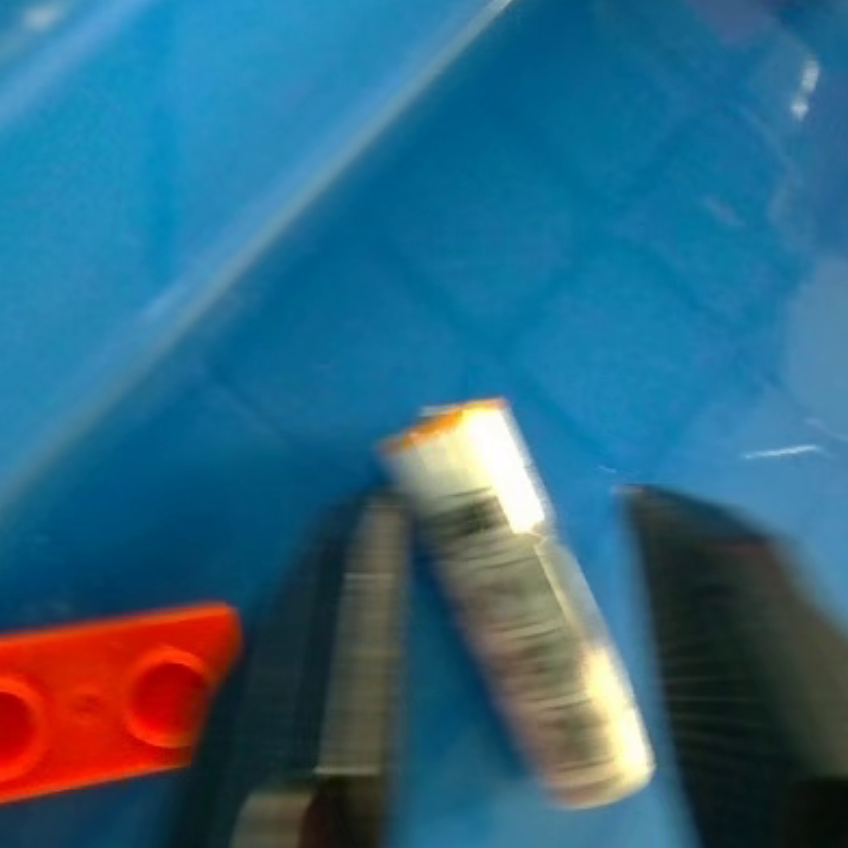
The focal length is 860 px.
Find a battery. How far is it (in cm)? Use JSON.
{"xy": [517, 588], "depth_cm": 10.4}
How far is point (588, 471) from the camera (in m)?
0.122
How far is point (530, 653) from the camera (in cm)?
10.5
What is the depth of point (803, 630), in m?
0.069
